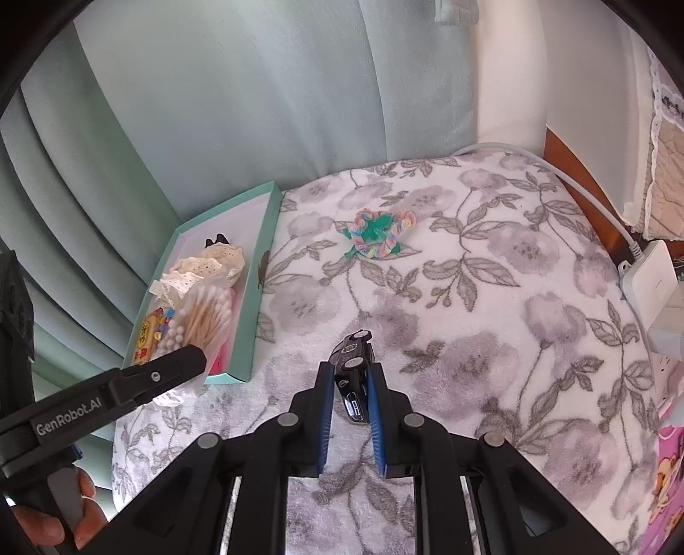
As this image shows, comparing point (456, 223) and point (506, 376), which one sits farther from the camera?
point (456, 223)

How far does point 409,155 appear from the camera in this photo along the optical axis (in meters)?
0.322

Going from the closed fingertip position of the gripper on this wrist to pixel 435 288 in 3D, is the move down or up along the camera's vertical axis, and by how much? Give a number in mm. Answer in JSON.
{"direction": "up", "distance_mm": 47}

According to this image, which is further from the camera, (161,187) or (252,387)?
(161,187)

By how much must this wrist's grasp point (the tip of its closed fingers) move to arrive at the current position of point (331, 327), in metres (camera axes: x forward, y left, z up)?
(0.100, 0.015, 0.013)

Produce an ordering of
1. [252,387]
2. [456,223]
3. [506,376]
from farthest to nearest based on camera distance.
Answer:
[456,223] → [252,387] → [506,376]

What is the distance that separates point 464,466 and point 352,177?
0.357 m

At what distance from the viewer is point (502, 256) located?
0.685ft

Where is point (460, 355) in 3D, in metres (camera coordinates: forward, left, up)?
(0.179, -0.083, -0.041)

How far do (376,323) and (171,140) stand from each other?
1.278ft

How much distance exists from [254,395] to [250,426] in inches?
1.15

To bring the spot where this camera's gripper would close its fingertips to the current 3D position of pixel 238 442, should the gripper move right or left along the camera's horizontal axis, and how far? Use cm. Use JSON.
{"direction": "left", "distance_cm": 3.6}

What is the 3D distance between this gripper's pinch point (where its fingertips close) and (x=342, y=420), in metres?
0.075

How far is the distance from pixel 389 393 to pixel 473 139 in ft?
1.205

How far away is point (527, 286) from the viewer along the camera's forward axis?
0.610 feet

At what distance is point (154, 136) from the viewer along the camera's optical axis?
0.255 meters

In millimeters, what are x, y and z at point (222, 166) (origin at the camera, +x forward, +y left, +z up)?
(330, 192, 206)

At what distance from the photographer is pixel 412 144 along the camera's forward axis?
30.5cm

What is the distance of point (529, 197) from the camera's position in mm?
233

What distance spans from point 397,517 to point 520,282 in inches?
8.18

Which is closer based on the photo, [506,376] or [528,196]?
[506,376]

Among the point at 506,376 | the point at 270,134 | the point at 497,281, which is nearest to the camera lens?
the point at 506,376

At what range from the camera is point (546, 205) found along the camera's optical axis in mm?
219

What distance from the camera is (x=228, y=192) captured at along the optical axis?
1.232 ft

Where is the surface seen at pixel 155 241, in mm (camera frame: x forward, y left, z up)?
(371, 346, 106)

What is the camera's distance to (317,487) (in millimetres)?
157

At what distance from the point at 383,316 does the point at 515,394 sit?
0.124 m
